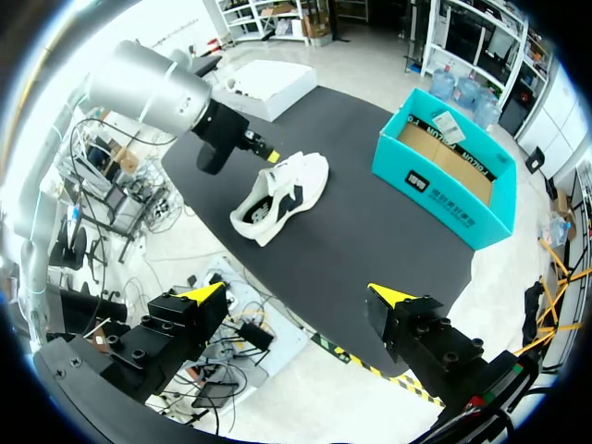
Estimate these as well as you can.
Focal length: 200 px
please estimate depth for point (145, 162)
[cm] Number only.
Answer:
187.3
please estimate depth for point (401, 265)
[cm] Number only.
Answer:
41.3
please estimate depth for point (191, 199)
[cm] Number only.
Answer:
59.5
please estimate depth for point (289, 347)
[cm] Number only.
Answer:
95.4
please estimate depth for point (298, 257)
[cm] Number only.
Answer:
46.7
